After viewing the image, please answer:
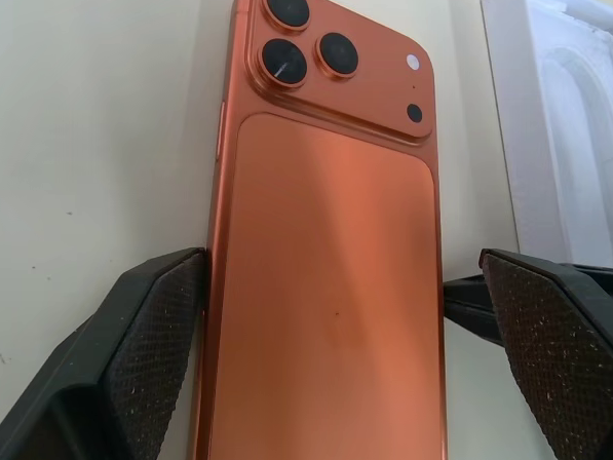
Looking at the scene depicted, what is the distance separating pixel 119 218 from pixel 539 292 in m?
0.093

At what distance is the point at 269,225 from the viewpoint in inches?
3.88

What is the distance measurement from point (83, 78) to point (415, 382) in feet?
0.385

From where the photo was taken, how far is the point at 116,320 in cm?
6.4

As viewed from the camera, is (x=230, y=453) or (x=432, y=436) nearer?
(x=230, y=453)

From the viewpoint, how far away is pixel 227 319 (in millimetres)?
90

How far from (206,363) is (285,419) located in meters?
0.023

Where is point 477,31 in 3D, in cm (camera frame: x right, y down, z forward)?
(7.9, -9.1, 18.4)

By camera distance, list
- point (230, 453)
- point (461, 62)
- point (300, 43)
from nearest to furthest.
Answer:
point (230, 453), point (300, 43), point (461, 62)

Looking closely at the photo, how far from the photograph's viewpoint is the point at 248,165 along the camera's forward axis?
0.100 m

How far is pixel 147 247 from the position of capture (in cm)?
9.9

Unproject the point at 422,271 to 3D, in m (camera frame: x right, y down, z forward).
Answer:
(0.035, 0.013, 0.123)

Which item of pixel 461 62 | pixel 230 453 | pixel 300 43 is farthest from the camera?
pixel 461 62

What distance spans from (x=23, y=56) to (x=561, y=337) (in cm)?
12.4

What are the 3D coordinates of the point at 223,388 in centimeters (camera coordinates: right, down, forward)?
(-1.8, 3.5, 8.8)

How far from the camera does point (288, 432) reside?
9.3 cm

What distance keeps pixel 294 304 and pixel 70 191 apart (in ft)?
0.191

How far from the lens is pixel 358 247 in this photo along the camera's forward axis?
0.365 feet

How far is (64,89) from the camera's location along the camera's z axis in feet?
0.307

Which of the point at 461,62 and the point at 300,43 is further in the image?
the point at 461,62

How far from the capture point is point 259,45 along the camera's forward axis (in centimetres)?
10.4

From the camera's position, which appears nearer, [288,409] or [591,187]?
[288,409]
